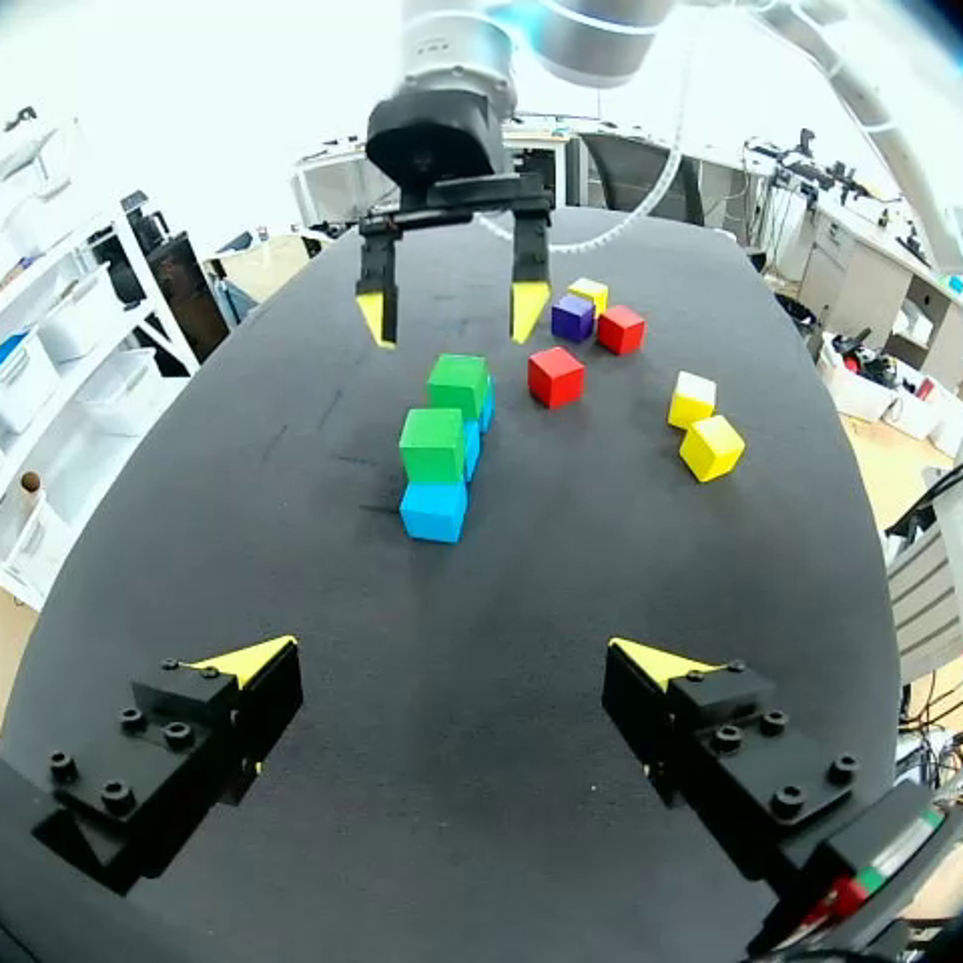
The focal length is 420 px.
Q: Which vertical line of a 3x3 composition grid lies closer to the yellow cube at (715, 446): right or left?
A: right
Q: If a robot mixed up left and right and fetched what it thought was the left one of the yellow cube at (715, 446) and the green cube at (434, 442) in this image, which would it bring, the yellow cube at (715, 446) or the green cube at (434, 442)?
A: the yellow cube
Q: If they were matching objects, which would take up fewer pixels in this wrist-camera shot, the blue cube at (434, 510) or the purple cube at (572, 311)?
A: the purple cube
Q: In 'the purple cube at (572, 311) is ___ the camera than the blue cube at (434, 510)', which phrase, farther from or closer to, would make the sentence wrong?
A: closer to
